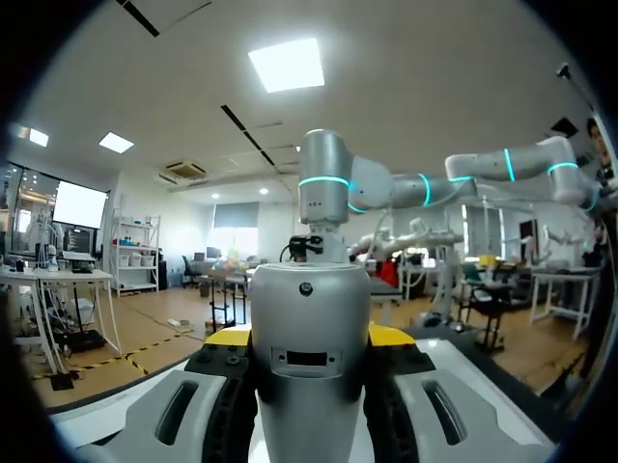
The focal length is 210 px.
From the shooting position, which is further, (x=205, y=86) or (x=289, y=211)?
(x=289, y=211)

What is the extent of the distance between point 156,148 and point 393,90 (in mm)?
3472

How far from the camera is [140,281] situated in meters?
3.287

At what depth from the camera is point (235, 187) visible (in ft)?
14.515

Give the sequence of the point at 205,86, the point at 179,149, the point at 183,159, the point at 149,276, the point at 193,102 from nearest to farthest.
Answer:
the point at 205,86, the point at 193,102, the point at 179,149, the point at 183,159, the point at 149,276

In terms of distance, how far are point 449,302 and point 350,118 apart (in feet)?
7.862

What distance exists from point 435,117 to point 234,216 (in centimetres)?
489.1

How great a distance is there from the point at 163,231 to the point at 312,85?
4642 mm

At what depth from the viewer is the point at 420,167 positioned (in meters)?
3.249

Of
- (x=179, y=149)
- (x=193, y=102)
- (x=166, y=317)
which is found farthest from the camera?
(x=179, y=149)

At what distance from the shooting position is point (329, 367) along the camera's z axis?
67 millimetres

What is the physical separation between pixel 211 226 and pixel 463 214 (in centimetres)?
675.1

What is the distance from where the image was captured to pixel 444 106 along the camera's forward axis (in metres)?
1.606

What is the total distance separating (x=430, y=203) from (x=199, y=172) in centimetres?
427.8

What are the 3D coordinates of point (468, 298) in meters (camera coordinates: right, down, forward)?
(1.897, 0.735, 1.897)

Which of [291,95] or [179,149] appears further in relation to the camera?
[179,149]

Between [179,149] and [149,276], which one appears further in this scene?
[149,276]

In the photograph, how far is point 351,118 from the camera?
216.3cm

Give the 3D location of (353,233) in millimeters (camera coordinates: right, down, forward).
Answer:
(925, -107, 4663)

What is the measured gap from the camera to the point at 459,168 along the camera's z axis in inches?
19.41

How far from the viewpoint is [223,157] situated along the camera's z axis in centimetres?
310.9

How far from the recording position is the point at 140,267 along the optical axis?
10.179 feet

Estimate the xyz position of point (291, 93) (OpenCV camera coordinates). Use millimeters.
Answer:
(-237, -1525, 1738)
